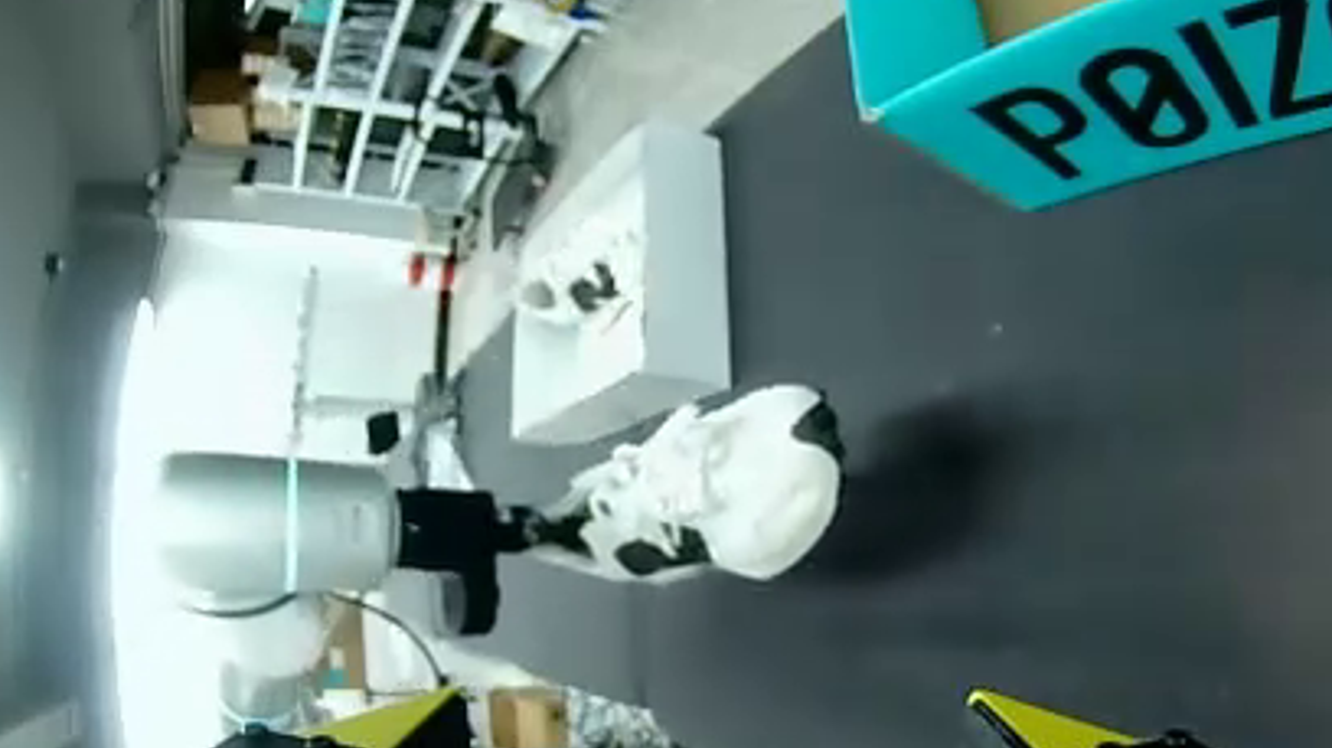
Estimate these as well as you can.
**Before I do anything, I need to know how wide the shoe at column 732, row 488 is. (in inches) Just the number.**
4.1

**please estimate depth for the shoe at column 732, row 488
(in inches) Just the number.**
15.8

